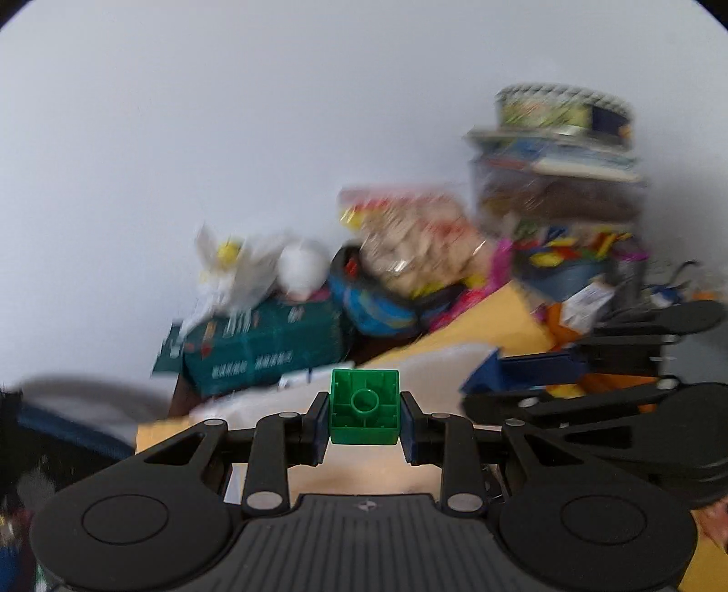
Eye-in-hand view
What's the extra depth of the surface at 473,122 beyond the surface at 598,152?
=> 229 mm
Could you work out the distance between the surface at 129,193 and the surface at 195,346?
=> 326 mm
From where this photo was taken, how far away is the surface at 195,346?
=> 477 mm
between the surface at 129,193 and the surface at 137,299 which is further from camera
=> The surface at 137,299
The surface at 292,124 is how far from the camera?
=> 515 mm
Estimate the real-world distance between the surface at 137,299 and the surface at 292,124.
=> 460 mm
